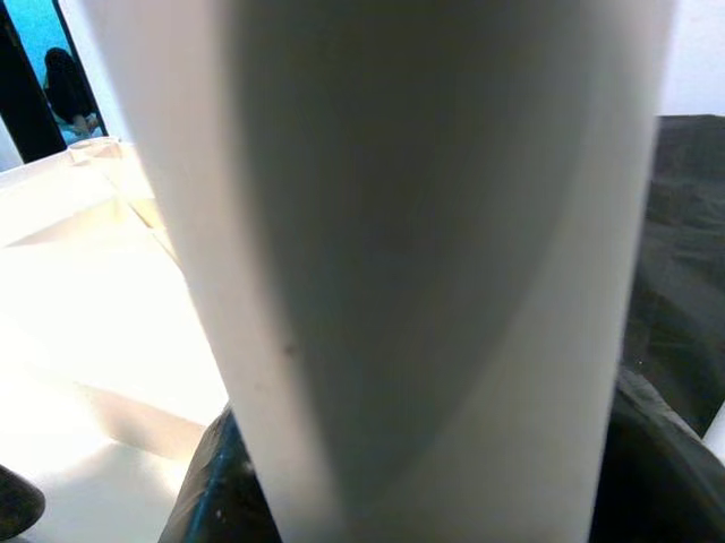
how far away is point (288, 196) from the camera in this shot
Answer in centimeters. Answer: Roughly 4.3 cm.
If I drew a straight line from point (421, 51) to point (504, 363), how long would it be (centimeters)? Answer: Approximately 3.4 cm.
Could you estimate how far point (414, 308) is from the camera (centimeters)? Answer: 4.7 cm.
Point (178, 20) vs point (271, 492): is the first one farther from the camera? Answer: no
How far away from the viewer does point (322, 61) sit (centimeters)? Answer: I'd estimate 3.8 cm.
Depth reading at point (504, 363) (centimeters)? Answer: About 5.2 cm.
